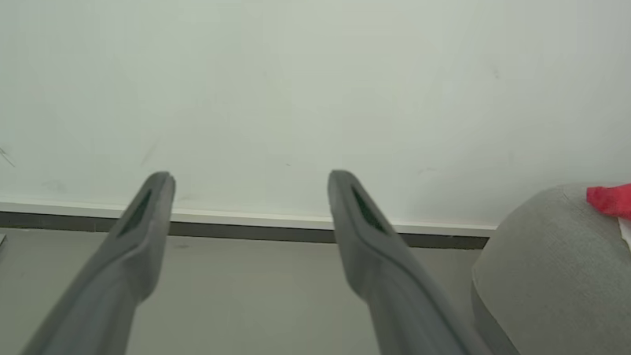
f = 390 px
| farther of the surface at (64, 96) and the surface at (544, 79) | the surface at (544, 79) |
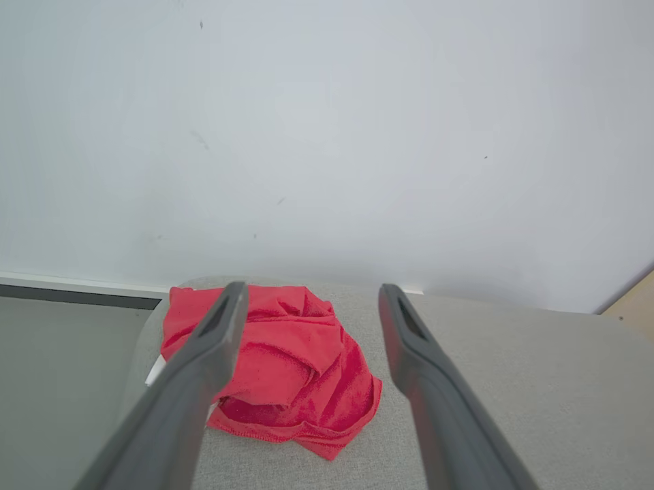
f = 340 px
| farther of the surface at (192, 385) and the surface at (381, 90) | the surface at (381, 90) |
